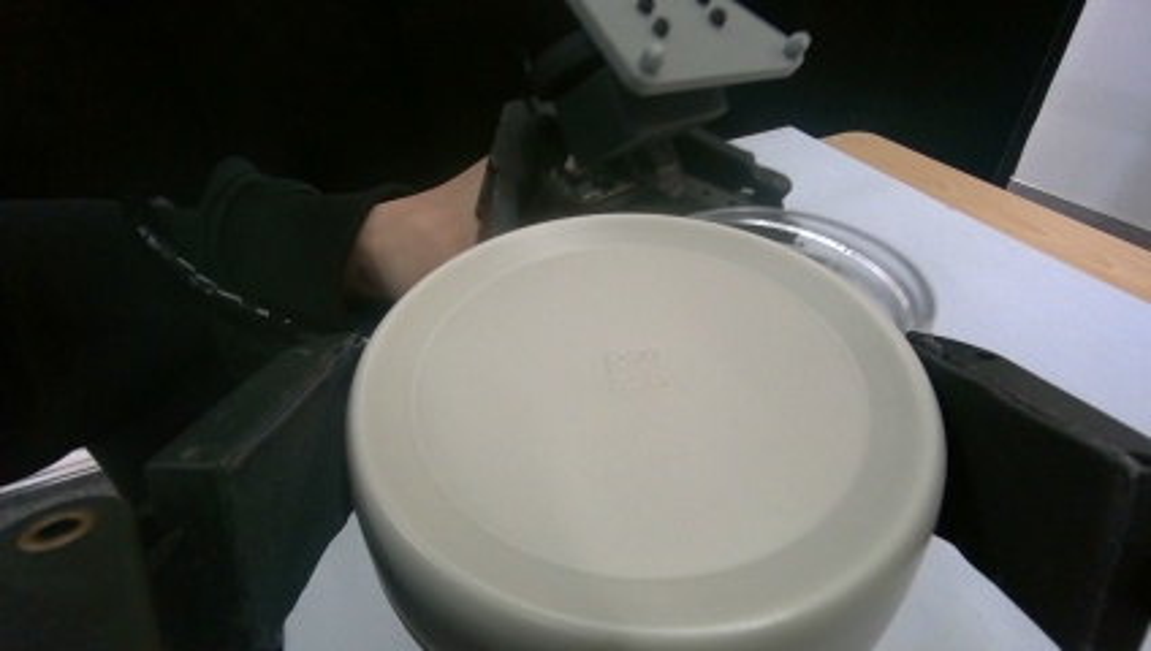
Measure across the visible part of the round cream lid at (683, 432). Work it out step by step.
Real span ~ 7.4 cm
Endpoints: (348, 432), (943, 432)
Apparent span = 943 - 348 = 595 px
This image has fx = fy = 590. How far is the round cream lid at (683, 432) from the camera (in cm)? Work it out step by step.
Depth = focal length * real span / apparent span = 590 * 7.4 / 595 = 7.3 cm
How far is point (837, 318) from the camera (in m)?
0.086
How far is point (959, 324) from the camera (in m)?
0.357
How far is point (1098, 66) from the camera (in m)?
1.389
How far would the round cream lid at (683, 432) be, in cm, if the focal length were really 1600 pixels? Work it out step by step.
Depth = focal length * real span / apparent span = 1600 * 7.4 / 595 = 19.9 cm
